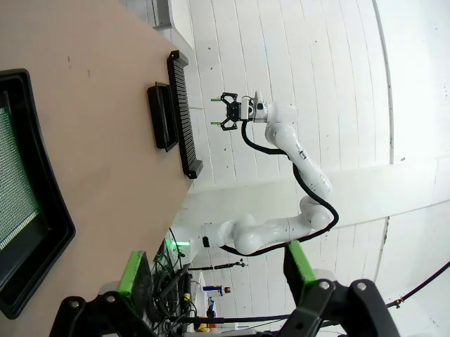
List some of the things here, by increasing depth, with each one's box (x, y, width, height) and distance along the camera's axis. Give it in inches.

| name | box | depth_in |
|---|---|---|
| small black tray | [0, 69, 75, 250] | 7.4 |
| green mesh mat | [0, 107, 39, 144] | 7.7 |
| small black tray | [148, 82, 31, 70] | 26.3 |
| black ribbed rack | [167, 51, 36, 128] | 38.1 |

